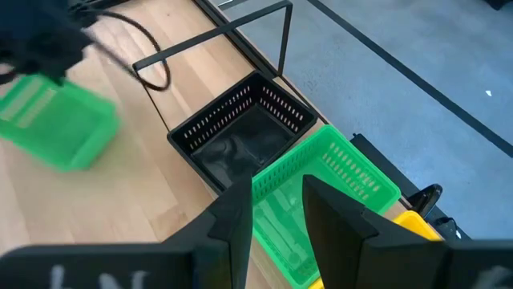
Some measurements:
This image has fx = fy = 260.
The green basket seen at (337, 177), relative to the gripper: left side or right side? Right.
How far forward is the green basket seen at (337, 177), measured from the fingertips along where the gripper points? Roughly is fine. 21 cm.
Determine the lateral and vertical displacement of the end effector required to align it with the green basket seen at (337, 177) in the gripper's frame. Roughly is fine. 10 cm to the right, then 11 cm down.
